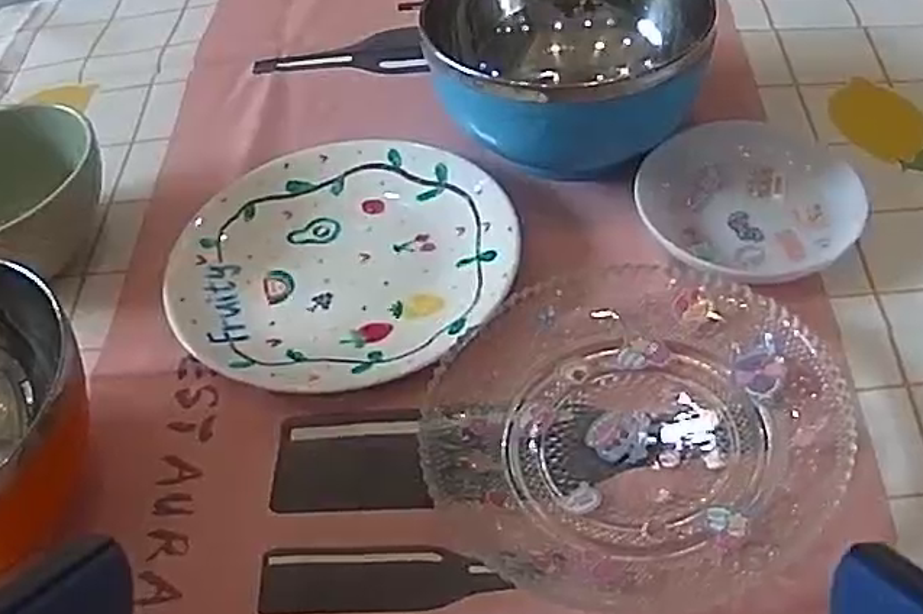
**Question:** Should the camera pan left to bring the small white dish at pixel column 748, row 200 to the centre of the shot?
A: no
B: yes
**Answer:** A

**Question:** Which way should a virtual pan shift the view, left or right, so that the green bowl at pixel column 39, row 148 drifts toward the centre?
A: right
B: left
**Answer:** B

